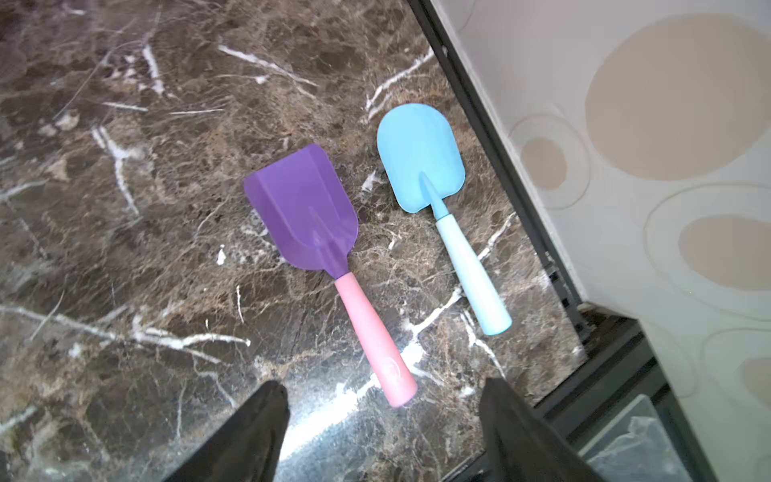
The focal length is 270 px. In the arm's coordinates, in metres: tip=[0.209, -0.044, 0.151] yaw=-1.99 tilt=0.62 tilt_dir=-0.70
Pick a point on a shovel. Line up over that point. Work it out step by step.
Shovel: at (295, 193)
Where the gripper would land: (356, 328)
Gap right in the picture ≈ -0.049 m
Gap up in the picture ≈ 0.098 m
Picture right, in the arm's axes = (cos(yaw), sin(yaw)) = (cos(-1.99), sin(-1.99)) = (-0.407, -0.913)
Picture up, in the arm's axes = (-sin(yaw), cos(yaw)) = (0.913, -0.407)
Move = gap right * picture right + gap up * picture up = -0.049 * (-0.407, -0.913) + 0.098 * (0.913, -0.407) = (0.109, 0.005) m
Goal = tip + move = (0.209, -0.044) + (0.109, 0.005) = (0.318, -0.039) m
Length of the move = sqrt(0.109^2 + 0.005^2) = 0.109 m
Lined up to begin with (within 0.02 m)? 0.109 >= 0.02, so no
